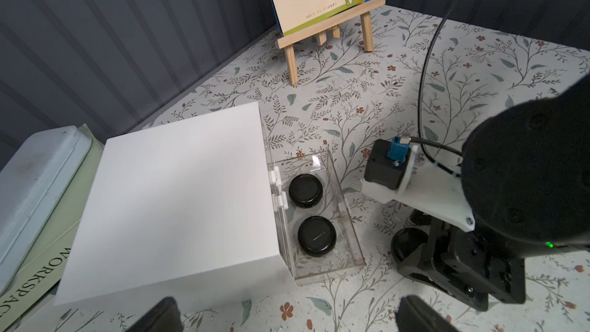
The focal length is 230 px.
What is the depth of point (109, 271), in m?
0.17
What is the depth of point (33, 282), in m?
0.25
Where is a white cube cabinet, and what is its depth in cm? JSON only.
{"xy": [179, 204], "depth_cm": 18.8}
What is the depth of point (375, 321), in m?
0.25
